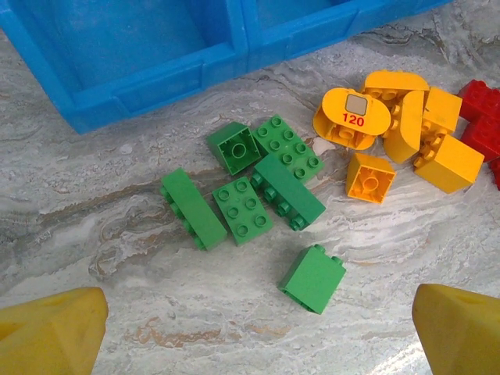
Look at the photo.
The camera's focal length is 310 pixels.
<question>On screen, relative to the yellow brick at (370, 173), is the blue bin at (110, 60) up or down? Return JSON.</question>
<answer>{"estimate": "up"}</answer>
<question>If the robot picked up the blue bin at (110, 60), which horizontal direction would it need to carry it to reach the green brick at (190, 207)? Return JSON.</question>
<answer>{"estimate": "right"}</answer>
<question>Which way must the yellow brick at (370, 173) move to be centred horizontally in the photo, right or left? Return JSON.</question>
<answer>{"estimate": "left"}</answer>
